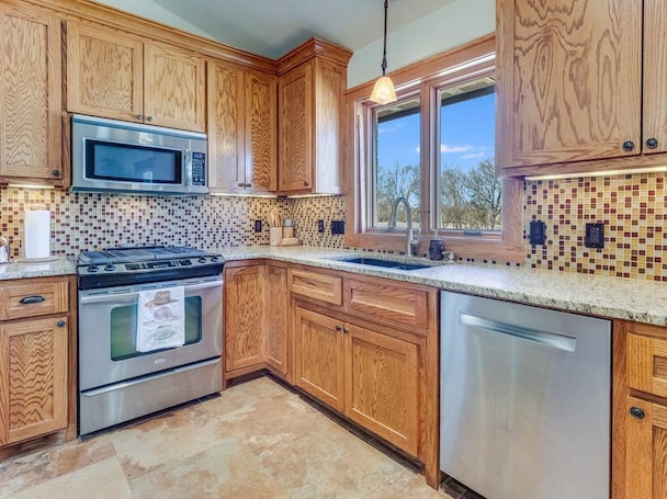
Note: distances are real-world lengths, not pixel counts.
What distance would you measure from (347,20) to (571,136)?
174 cm

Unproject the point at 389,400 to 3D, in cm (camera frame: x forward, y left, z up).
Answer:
(187, -28, -74)

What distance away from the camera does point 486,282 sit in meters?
1.55

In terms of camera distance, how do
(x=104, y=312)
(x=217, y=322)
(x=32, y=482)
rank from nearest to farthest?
(x=32, y=482) → (x=104, y=312) → (x=217, y=322)

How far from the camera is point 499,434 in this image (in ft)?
4.76

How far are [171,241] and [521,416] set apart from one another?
2.55 m

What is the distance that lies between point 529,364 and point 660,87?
1.05m

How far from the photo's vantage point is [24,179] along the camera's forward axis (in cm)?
216

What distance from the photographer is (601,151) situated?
1.43 metres

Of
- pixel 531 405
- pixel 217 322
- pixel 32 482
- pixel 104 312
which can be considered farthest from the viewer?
pixel 217 322

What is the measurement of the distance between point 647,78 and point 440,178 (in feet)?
4.03

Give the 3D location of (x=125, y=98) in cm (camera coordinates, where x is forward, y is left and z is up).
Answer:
(244, 132, 96)

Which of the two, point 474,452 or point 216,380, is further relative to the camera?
point 216,380

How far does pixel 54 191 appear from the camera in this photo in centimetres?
246

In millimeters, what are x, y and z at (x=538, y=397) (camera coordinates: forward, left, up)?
(1329, -711, -514)

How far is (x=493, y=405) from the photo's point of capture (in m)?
1.47

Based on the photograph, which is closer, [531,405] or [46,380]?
[531,405]

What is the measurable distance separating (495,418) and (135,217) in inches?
101

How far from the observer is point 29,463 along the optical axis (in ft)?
6.12

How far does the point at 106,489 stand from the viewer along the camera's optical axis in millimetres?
1667

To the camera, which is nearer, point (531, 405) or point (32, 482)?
point (531, 405)

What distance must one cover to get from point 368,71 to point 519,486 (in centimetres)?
259

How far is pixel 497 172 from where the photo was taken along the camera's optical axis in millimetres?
1758
